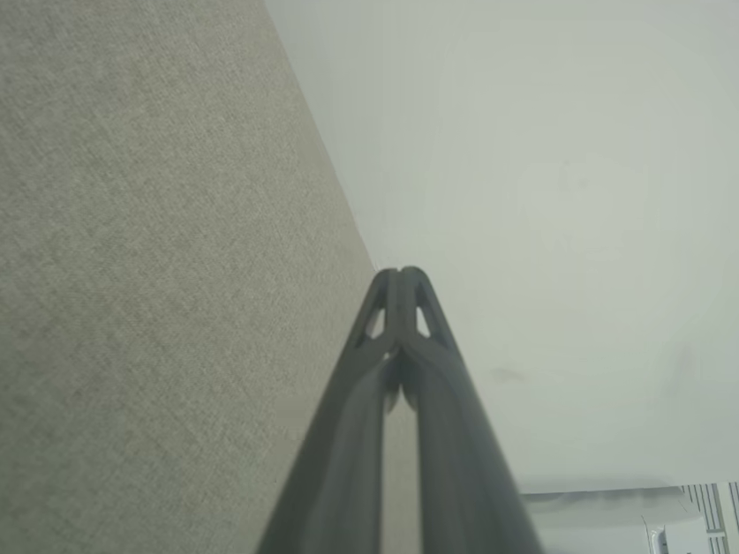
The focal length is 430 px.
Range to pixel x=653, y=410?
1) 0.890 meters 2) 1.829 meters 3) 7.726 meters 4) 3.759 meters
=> 1
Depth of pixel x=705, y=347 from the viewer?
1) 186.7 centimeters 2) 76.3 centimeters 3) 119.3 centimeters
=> 2
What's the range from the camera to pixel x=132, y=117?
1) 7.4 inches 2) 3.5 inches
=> 1
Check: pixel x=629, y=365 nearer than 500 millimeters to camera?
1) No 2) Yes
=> 1
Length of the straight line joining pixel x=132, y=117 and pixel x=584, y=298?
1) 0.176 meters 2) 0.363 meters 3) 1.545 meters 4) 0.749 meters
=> 4
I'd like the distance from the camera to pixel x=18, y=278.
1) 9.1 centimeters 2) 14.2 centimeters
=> 2
